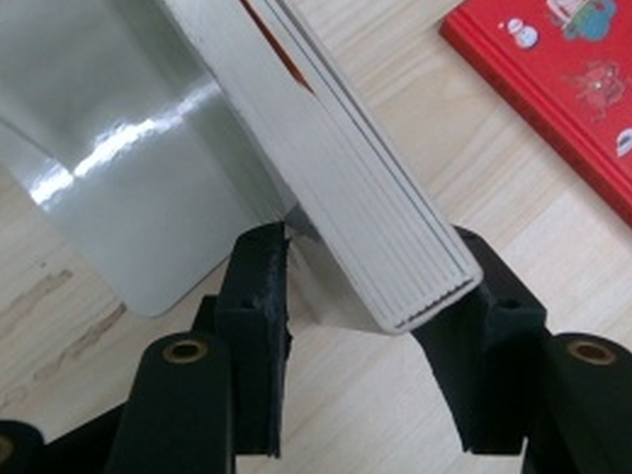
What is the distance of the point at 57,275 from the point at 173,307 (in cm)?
4.4

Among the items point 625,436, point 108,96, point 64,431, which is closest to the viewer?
point 625,436

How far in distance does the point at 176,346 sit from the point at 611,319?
19.0cm

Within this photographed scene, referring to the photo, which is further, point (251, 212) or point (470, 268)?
point (251, 212)

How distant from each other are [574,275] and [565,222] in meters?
0.021

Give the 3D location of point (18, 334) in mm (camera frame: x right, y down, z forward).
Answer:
(-106, 35, 187)

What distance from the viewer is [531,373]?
7.6cm

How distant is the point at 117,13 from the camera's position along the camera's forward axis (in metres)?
0.208

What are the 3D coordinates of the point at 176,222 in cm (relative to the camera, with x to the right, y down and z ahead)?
(-5.2, -0.5, 19.7)

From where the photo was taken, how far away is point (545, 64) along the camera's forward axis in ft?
0.692

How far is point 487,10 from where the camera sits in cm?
21.3

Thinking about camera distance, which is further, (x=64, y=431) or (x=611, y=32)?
(x=611, y=32)

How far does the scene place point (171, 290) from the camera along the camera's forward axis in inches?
7.58

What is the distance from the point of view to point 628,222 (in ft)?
0.696

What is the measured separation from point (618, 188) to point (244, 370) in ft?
0.609

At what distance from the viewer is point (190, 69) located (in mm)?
207

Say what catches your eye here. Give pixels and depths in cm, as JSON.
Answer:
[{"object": "metal rack", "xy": [96, 144], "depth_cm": 19.9}]

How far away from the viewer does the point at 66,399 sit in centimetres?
18.4
